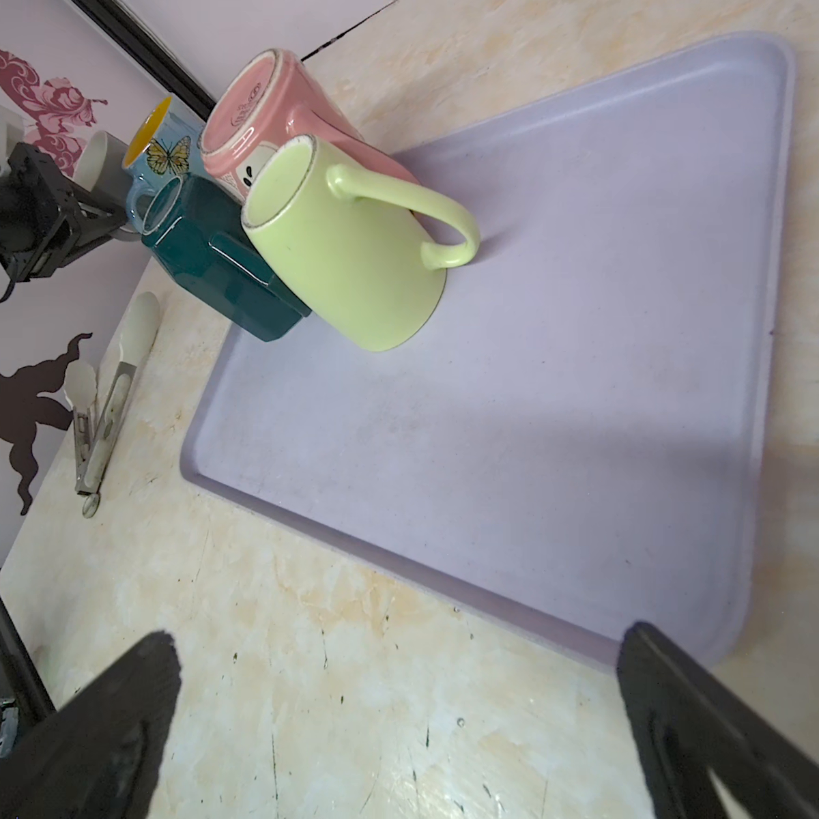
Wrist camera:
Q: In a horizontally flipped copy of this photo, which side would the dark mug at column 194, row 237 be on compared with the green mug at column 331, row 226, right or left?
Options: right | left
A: right
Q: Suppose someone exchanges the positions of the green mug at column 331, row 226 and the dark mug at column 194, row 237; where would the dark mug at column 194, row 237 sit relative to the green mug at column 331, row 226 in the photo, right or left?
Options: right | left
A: right
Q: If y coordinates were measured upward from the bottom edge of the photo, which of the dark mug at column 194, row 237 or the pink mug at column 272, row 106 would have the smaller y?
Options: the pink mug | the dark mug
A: the dark mug
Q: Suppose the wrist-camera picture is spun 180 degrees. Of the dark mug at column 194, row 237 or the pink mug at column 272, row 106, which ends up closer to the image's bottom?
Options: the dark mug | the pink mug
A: the pink mug
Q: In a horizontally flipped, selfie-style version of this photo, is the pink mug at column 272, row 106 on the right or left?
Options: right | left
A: right
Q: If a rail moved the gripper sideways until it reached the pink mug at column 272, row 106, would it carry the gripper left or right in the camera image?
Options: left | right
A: left
